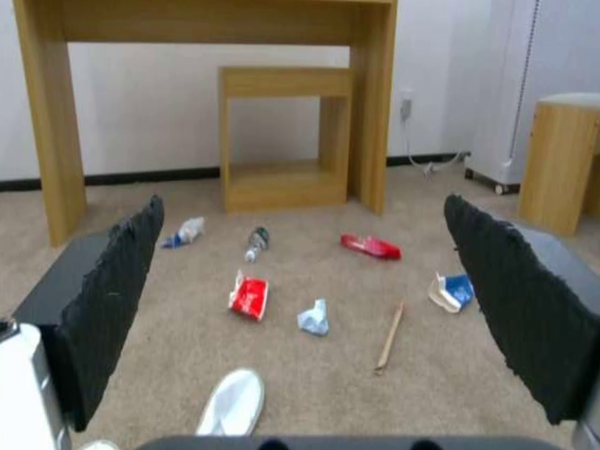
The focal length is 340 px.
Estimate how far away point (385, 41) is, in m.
1.408
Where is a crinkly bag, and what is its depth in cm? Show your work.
Position in the image: (248, 300)
Opposite edges: (233, 290), (266, 302)
Apparent span = √((266 - 233)² + (302 - 290)²) = 35 px
Real span ≈ 9.6 cm
Distance = focal length × real span / apparent span = 340 × 9.6 / 35 = 93.3 cm
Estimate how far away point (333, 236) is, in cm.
137.8
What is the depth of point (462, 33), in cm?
214.5
